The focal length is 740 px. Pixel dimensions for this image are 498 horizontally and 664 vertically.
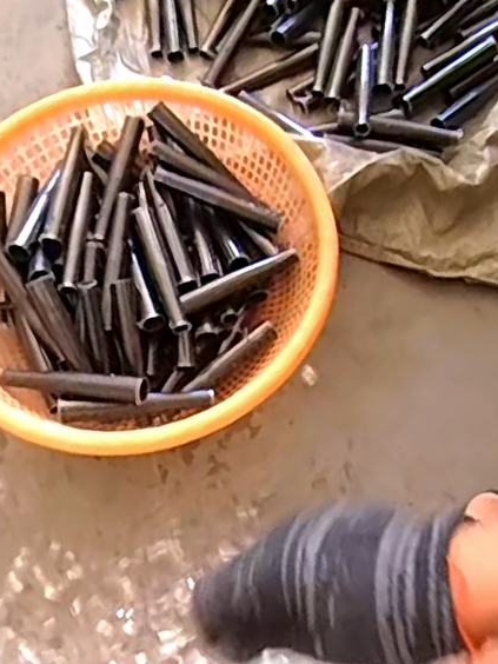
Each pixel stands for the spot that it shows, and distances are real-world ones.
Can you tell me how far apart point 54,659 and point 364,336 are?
444mm

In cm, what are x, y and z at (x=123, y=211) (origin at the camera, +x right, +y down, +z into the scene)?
(-13.2, -12.6, 77.3)

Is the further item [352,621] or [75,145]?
[75,145]

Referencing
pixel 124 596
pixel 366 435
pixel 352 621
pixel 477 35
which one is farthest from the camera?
pixel 477 35

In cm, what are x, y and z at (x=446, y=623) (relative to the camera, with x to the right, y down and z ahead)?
(8.2, 12.0, 31.1)

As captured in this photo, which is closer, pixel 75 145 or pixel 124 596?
pixel 124 596

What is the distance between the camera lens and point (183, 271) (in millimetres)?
768

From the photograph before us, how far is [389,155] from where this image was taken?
0.82 meters

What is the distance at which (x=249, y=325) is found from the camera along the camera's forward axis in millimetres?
822

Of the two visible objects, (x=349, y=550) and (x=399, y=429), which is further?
(x=399, y=429)

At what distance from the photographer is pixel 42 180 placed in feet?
2.71

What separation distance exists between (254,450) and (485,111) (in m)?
0.52

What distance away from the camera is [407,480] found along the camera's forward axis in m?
0.77

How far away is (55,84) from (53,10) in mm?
128

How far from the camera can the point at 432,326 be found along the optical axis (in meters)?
0.83

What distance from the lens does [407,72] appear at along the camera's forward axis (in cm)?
92.6

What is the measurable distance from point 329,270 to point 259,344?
0.12m

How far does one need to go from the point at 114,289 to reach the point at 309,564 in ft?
1.54

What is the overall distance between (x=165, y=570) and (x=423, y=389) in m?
0.33

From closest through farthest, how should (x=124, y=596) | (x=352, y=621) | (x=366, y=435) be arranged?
(x=352, y=621)
(x=124, y=596)
(x=366, y=435)

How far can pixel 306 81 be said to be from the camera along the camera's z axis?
3.039 feet

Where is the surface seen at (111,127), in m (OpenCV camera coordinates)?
(-0.156, -0.231, 0.833)

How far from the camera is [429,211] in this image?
0.87 m
